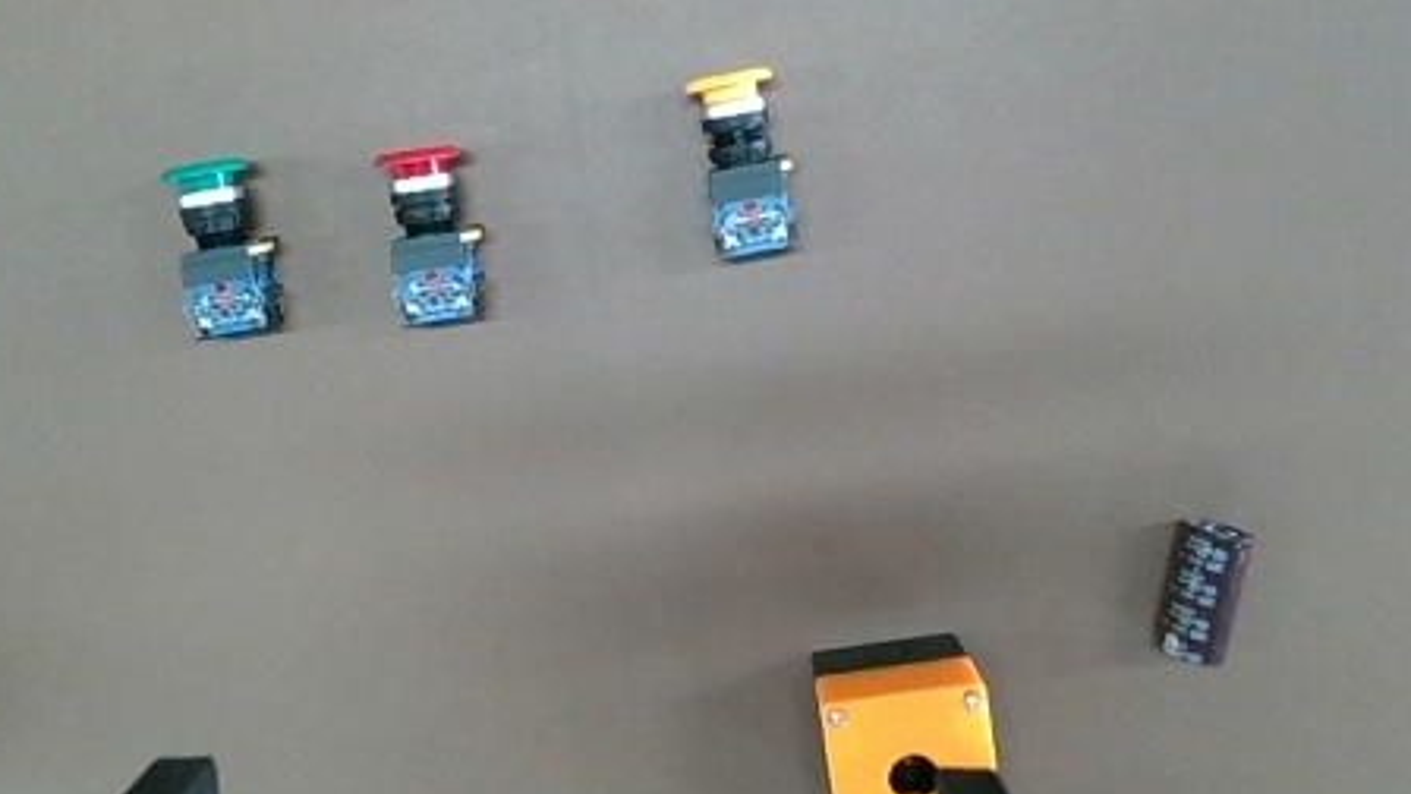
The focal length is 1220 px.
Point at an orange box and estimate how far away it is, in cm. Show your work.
Location: (902, 710)
Edge pixels: (826, 764), (994, 738)
Apparent size = √((994 − 826)² + (764 − 738)²) = 170 px
True size ≈ 7.3 cm
Distance = focal length × true size / apparent size = 1220 × 7.3 / 170 = 52.4 cm
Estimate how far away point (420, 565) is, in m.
0.59
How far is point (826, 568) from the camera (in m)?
0.58
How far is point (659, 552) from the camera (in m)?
0.58
